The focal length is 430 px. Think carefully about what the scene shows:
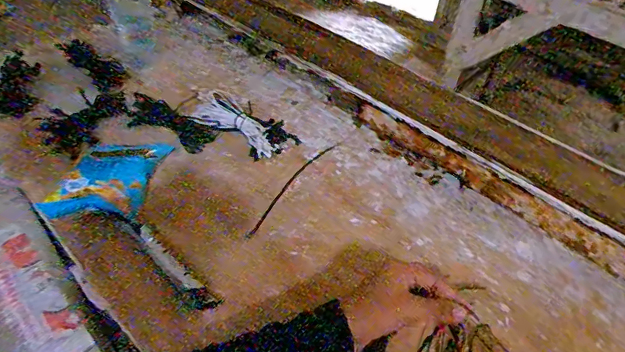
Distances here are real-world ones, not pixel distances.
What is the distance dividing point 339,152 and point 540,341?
0.35 m

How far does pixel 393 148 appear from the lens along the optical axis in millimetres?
662

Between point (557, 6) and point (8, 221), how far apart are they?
4.731ft

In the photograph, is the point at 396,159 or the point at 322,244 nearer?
the point at 322,244

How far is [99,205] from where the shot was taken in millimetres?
509

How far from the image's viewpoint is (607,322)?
47.8cm

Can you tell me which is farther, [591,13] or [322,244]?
[591,13]

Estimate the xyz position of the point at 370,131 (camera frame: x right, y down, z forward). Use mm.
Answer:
(92, -71, 682)

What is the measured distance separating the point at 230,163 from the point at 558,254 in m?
0.45

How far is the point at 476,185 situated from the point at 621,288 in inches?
7.89

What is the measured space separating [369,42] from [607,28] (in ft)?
3.85

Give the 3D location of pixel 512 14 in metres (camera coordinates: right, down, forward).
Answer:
(0.632, -0.510, 1.356)

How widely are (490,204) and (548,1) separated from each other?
1.01 m

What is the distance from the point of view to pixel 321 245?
513 mm

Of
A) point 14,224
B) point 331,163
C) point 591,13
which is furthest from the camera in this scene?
point 591,13

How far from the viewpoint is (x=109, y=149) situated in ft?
1.78

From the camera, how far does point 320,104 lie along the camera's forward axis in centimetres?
72.0

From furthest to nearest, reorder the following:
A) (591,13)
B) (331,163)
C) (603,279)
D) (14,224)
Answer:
(591,13) > (331,163) > (603,279) > (14,224)

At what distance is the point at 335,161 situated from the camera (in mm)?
639

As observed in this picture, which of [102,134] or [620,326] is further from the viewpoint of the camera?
[102,134]

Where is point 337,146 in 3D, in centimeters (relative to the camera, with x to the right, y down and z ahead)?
(3.9, -4.6, 66.0)

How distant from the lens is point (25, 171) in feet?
1.64

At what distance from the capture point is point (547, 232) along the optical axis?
54.8 cm
